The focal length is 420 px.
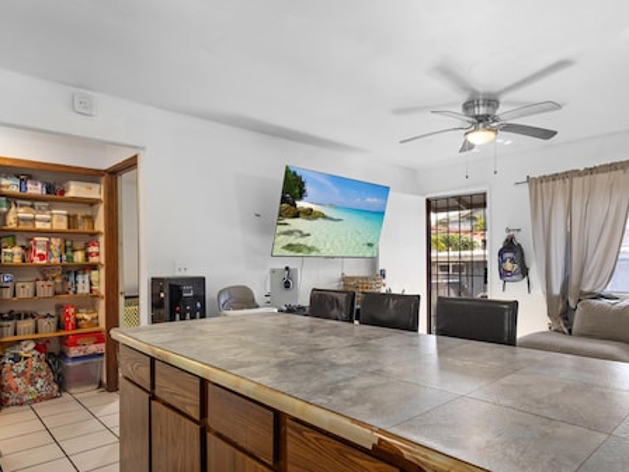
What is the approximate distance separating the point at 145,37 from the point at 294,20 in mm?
870

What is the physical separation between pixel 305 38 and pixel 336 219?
224 centimetres

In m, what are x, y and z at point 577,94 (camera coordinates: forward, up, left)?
(3.06, 1.07, -2.01)

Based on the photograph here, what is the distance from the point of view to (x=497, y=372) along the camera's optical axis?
118 cm

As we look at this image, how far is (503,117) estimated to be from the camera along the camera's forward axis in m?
3.15

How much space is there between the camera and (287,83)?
305 centimetres

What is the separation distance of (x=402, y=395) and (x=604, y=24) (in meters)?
2.29

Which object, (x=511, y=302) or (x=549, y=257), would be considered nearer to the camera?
(x=511, y=302)

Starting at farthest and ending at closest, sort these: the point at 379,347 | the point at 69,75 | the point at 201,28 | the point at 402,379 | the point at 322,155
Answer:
the point at 322,155
the point at 69,75
the point at 201,28
the point at 379,347
the point at 402,379

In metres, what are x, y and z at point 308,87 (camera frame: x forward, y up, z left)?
(3.11, 1.07, 0.03)

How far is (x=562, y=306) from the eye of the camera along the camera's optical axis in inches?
164

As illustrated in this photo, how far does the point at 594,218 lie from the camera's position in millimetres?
4003

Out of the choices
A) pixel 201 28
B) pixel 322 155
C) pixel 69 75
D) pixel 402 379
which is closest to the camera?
pixel 402 379

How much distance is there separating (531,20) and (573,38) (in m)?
0.37

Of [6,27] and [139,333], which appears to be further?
[6,27]

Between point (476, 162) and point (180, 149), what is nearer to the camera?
point (180, 149)

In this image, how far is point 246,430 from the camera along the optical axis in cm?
120

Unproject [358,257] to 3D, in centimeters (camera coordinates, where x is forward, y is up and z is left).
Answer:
(487, -26, -53)

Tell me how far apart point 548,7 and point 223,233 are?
2.97 metres

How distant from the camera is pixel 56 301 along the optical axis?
4.34 meters

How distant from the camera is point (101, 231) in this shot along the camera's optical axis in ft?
14.0

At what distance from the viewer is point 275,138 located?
4336 millimetres

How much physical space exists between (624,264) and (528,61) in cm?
267
